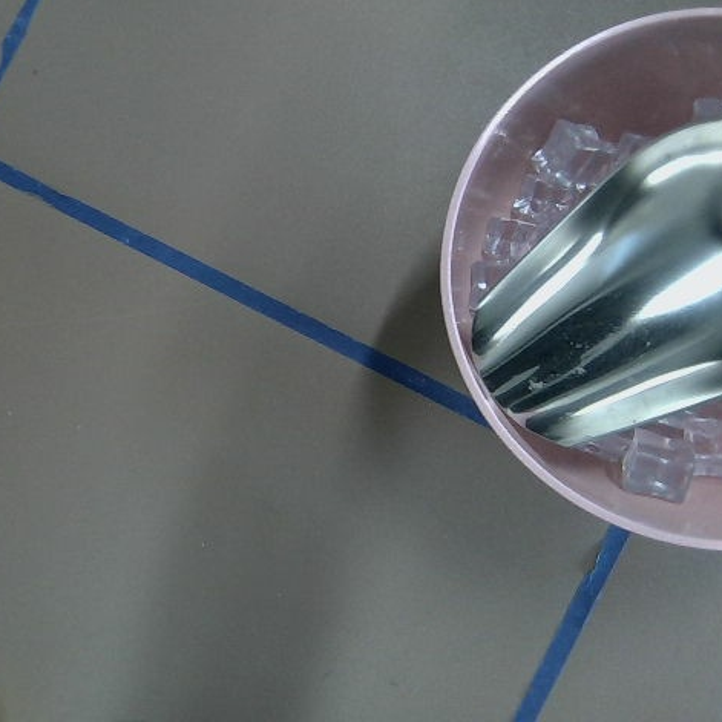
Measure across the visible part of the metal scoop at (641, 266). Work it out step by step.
True size ~ 9.5 cm
Endpoints: (610, 176), (689, 405)
Apparent size = sqrt((689 - 610)**2 + (405 - 176)**2) = 242 px
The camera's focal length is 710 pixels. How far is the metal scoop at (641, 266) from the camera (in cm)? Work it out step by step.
Distance = focal length * true size / apparent size = 710 * 9.5 / 242 = 27.9 cm
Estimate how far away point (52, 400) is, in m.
0.380
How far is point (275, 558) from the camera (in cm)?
36.4
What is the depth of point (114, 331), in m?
0.380
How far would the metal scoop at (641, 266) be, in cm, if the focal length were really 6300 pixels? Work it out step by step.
Distance = focal length * true size / apparent size = 6300 * 9.5 / 242 = 247.3 cm
